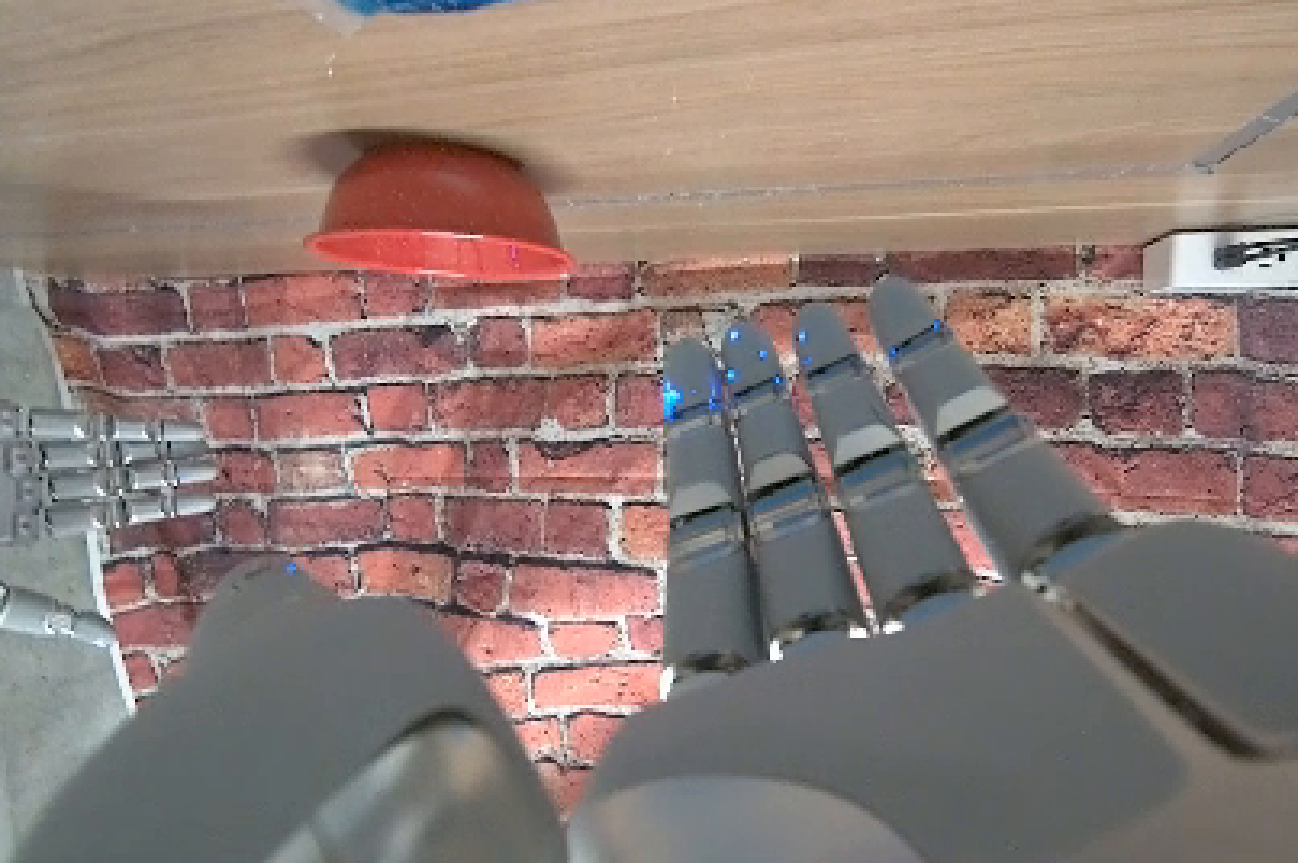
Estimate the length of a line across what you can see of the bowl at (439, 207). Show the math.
Real span ≈ 12.2 cm
Edge pixels: (331, 195), (552, 218)
Span in the image = sqrt((552 - 331)^2 + (218 - 195)^2) = 222 px
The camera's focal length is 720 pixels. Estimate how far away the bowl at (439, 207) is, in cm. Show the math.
Distance from the camera = focal length * real span / span in the image = 720 * 12.2 / 222 = 39.6 cm
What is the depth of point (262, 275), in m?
0.946
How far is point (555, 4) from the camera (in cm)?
25.8
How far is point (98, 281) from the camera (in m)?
0.971
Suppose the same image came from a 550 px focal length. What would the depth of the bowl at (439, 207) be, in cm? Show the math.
Distance from the camera = focal length * real span / span in the image = 550 * 12.2 / 222 = 30.2 cm
